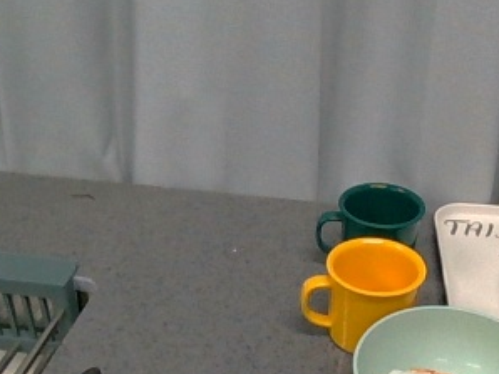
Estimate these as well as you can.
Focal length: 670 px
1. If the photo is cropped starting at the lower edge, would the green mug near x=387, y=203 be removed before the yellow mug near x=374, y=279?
No.
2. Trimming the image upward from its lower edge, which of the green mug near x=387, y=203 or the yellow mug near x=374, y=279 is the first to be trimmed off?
The yellow mug.
